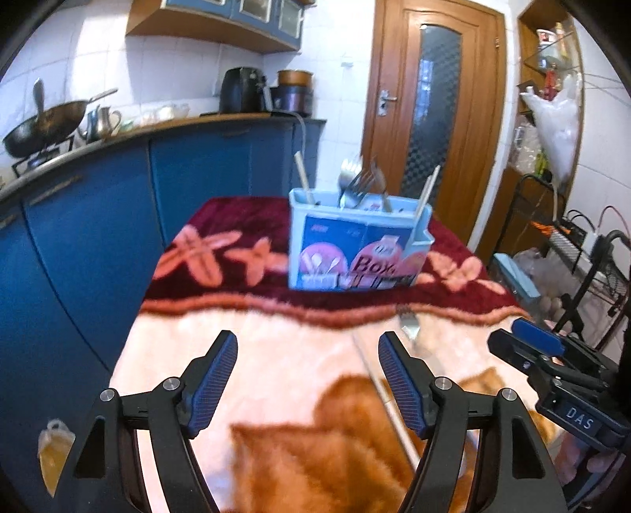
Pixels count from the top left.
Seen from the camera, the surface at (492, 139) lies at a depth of 1.01 metres.
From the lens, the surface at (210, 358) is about 0.09 metres away.
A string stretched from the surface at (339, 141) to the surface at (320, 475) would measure 1.68 metres.
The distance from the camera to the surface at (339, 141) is 1.46 metres.
